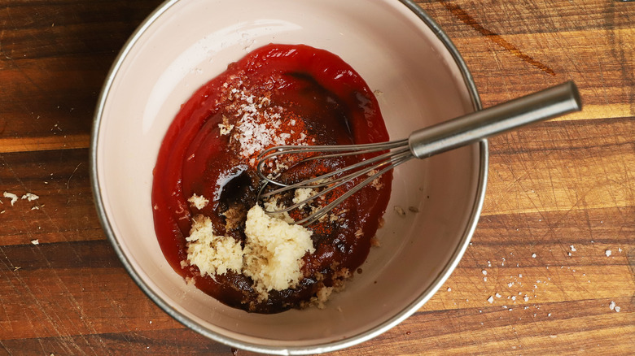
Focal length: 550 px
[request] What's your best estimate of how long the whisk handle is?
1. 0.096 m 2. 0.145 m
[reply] 1
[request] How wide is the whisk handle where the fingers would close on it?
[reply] 0.014 m
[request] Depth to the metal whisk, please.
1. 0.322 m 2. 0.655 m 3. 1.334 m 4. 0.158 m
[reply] 1
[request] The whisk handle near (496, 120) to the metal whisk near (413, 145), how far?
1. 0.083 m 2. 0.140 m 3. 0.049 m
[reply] 3
